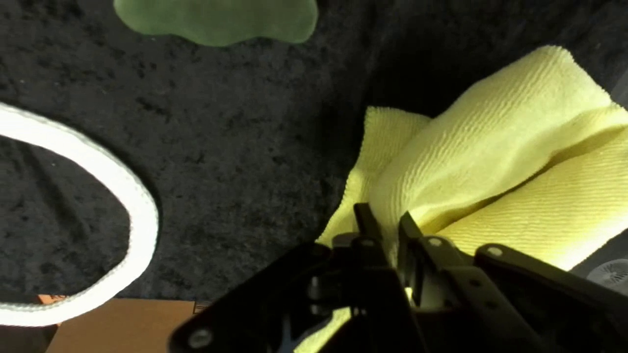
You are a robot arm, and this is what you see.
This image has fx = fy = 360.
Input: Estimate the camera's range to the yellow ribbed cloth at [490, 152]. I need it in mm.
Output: 155 mm.
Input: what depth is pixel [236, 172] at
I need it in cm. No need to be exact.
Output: 19 cm.
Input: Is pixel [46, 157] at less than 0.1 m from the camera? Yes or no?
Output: No.
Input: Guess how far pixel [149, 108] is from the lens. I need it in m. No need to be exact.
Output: 0.17 m.
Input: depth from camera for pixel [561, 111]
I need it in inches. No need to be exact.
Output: 6 in.
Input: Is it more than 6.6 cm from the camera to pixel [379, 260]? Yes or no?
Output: Yes.
